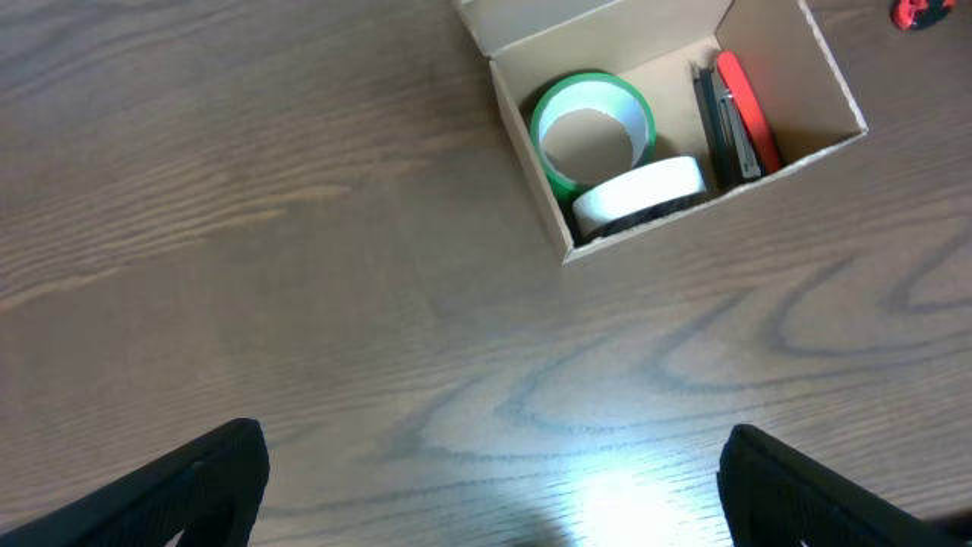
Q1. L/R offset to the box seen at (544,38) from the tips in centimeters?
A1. 3.6 centimetres right

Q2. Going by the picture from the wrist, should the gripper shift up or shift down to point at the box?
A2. Up

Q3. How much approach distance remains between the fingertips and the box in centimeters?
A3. About 28.7 centimetres

